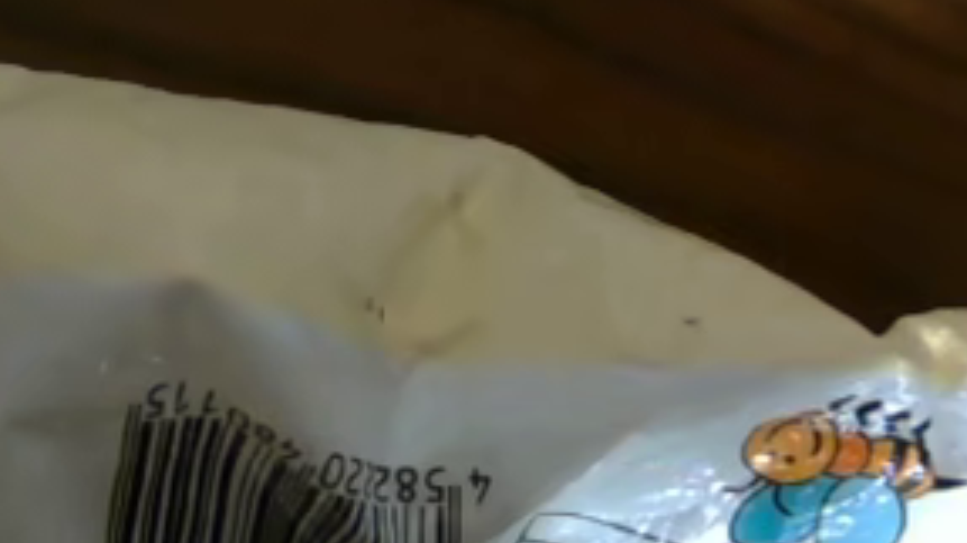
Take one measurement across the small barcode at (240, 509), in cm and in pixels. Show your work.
True size ≈ 2.6 cm
Opposite edges: (110, 507), (460, 515)
Size in the image = √((460 - 110)² + (515 - 507)²) = 350 px
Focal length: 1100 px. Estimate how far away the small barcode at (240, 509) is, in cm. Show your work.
Distance = focal length · true size / size in the image = 1100 · 2.6 / 350 = 8.2 cm
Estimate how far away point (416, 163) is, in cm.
9.2
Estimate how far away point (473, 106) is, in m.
0.102
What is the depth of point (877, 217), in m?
0.139
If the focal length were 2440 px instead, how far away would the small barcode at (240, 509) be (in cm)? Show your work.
Distance = focal length · true size / size in the image = 2440 · 2.6 / 350 = 18.1 cm
